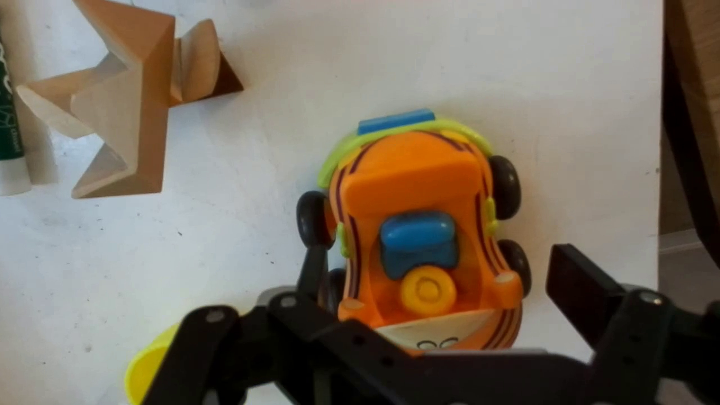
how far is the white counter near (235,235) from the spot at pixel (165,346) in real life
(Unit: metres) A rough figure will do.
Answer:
Looks like 0.06 metres.
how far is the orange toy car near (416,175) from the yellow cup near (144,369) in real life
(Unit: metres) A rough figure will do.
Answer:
Looks like 0.16 metres.
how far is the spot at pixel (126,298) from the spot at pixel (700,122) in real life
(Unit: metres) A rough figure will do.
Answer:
Looks like 0.49 metres.
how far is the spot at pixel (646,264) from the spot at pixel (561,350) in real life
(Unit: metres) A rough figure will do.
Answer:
Looks like 0.06 metres.
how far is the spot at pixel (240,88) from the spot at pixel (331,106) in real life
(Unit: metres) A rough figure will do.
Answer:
Looks like 0.04 metres.
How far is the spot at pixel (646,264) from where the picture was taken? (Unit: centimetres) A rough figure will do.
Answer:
About 21 centimetres from the camera.
